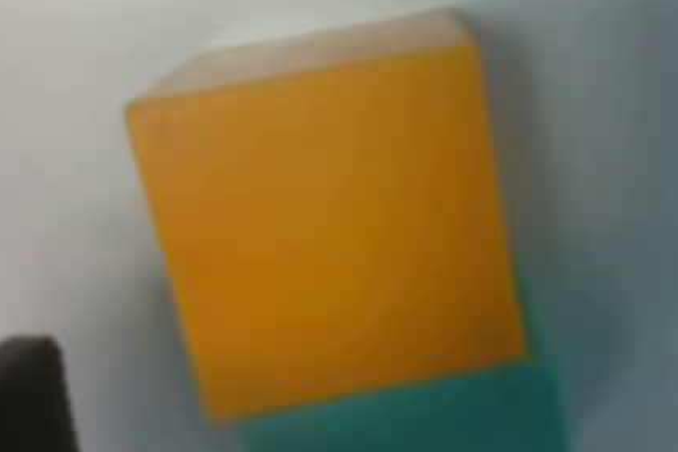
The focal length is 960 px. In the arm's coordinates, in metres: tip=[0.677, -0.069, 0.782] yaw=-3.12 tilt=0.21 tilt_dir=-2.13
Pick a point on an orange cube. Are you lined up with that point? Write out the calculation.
Orange cube: pixel (318, 167)
Where the gripper would land: (423, 257)
Gap right in the picture ~ -0.017 m
Gap up in the picture ~ 0.027 m
Picture right, in the arm's axes = (cos(yaw), sin(yaw)) = (cos(-3.12), sin(-3.12)) = (-1.000, -0.022)
Picture up, in the arm's axes = (-sin(yaw), cos(yaw)) = (0.022, -1.000)
Move = gap right * picture right + gap up * picture up = -0.017 * (-1.000, -0.022) + 0.027 * (0.022, -1.000) = (0.018, -0.027) m
Goal = tip + move = (0.677, -0.069) + (0.018, -0.027) = (0.695, -0.096) m
Length of the move = sqrt(0.018**2 + (-0.027)**2) = 0.032 m
Lined up (within 0.02 m)? 0.032 >= 0.02, so no
